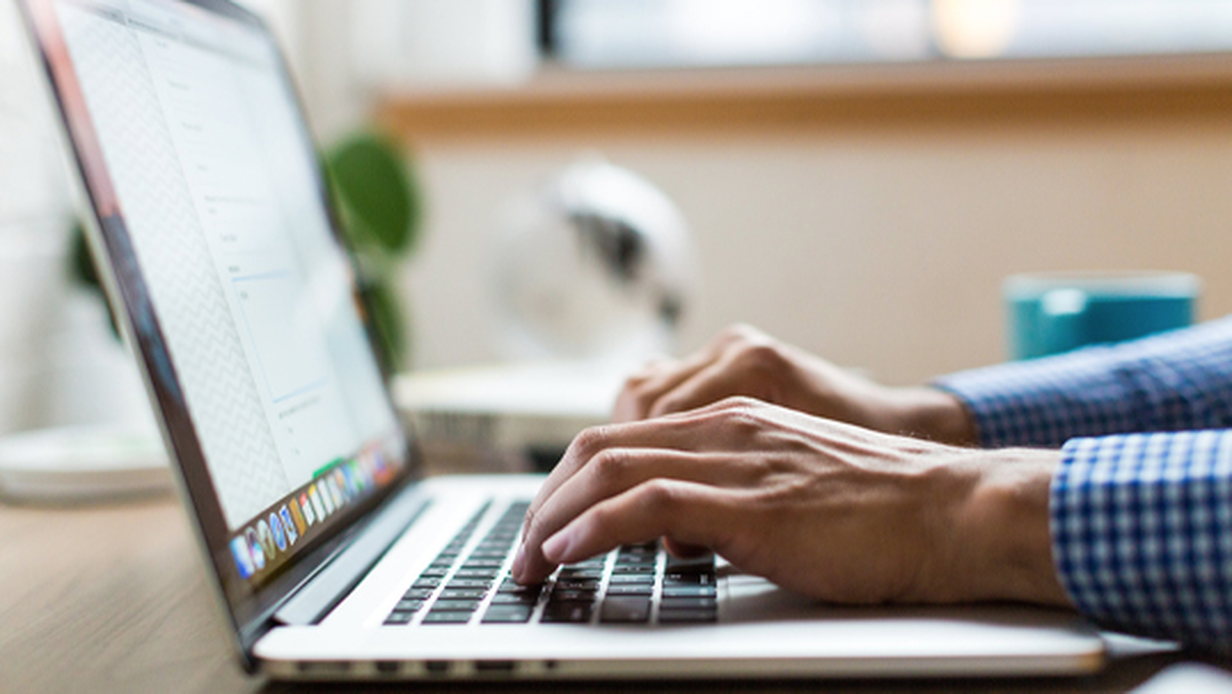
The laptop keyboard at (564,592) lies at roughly 0.49 meters from the camera.
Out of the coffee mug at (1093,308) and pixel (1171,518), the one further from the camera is the coffee mug at (1093,308).
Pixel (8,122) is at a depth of 0.87 meters.
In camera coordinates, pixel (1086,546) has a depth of 0.47 meters.
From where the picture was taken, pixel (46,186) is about 0.91 meters away.
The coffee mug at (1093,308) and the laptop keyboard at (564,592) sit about 0.42 meters from each other.
